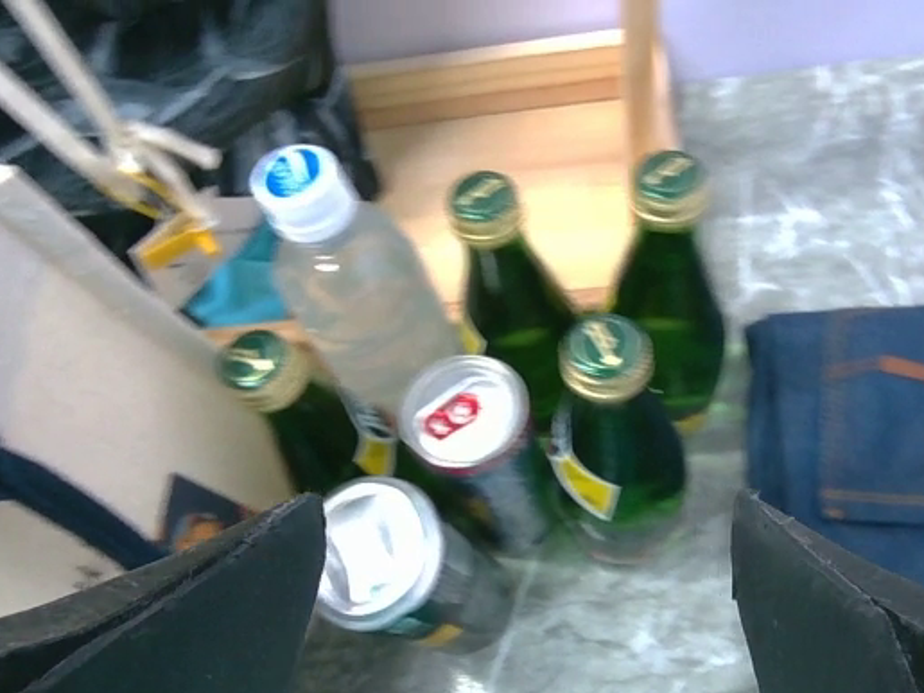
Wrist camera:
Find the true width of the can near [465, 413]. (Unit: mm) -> Around 43 mm
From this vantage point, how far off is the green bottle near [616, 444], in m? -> Around 0.275 m
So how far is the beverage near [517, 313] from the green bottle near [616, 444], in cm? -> Around 7.9 cm
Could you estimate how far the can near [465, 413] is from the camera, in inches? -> Around 11.4 in
